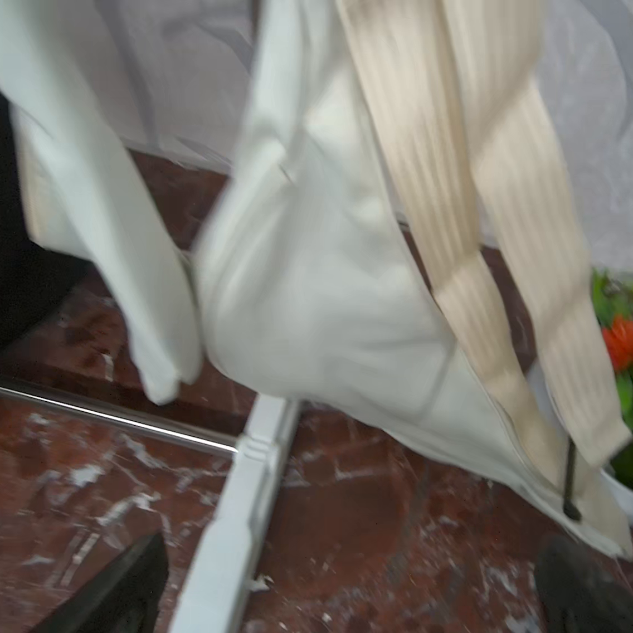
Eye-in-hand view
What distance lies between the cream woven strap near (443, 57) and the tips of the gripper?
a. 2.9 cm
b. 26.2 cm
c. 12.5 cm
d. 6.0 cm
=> c.
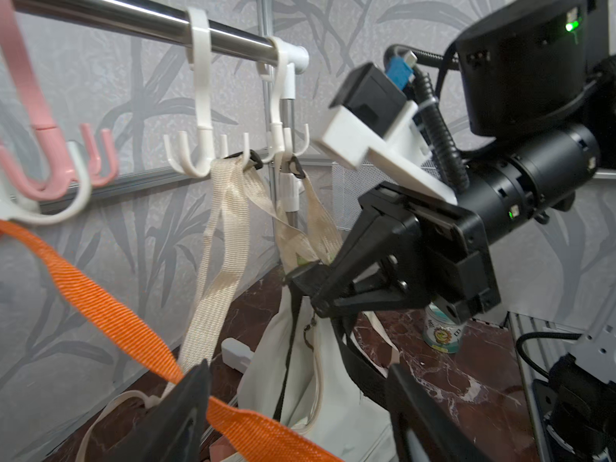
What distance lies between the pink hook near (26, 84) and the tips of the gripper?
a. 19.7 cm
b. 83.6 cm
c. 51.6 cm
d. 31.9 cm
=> a.
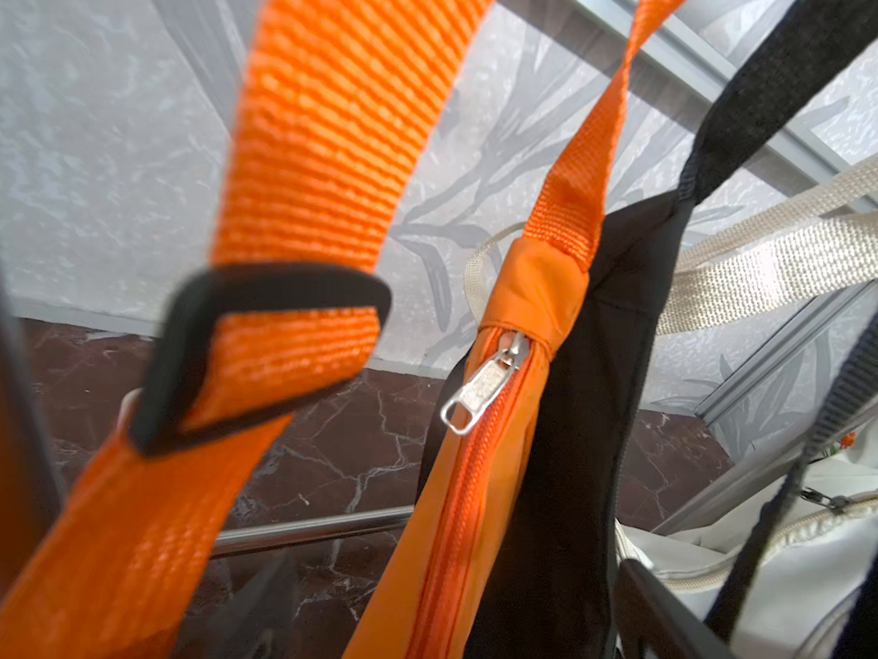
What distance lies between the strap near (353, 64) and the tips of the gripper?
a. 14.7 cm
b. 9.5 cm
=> b.
